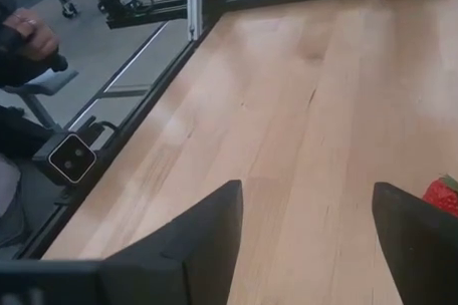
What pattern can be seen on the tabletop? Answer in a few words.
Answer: Light wood grain with dark streaks
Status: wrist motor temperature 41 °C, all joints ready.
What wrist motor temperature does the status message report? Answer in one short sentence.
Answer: The wrist motor temperature is 41 °C.
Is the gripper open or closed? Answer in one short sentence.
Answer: The gripper is open.
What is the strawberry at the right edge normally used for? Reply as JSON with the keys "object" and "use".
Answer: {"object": "strawberry", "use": "eating"}
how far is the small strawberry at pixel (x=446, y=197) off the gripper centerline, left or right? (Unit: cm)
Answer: right 11.2
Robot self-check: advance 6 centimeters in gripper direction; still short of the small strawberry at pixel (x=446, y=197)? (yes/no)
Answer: yes
